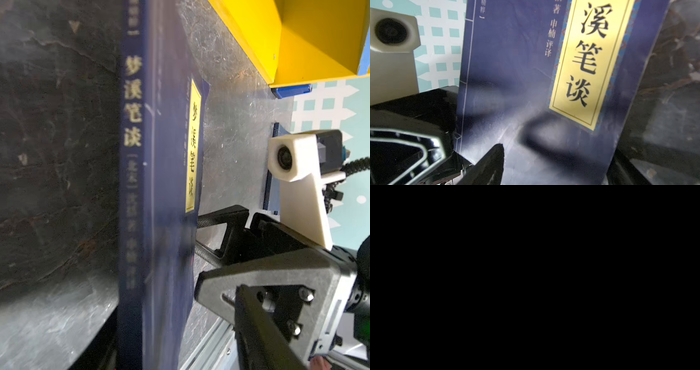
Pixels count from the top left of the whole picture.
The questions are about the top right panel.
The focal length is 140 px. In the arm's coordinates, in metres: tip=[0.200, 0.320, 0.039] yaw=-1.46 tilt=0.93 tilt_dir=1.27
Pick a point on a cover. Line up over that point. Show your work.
Cover: pixel (520, 63)
Going straight down, the gripper lands at: (555, 154)
Offset right in the image ≈ -0.018 m
Offset up in the image ≈ 0.058 m
Image right, in the arm's axes = (cos(yaw), sin(yaw)) = (cos(-1.46), sin(-1.46)) = (0.111, -0.994)
Image up, in the arm's axes = (-sin(yaw), cos(yaw)) = (0.994, 0.111)
Move = offset right * image right + offset up * image up = -0.018 * (0.111, -0.994) + 0.058 * (0.994, 0.111) = (0.056, 0.024) m
New position = tip + move = (0.200, 0.320) + (0.056, 0.024) = (0.256, 0.344) m
Distance to move = sqrt(0.056^2 + 0.024^2) = 0.061 m
Lined up before moving (within 0.02 m)? 0.061 >= 0.02, so no
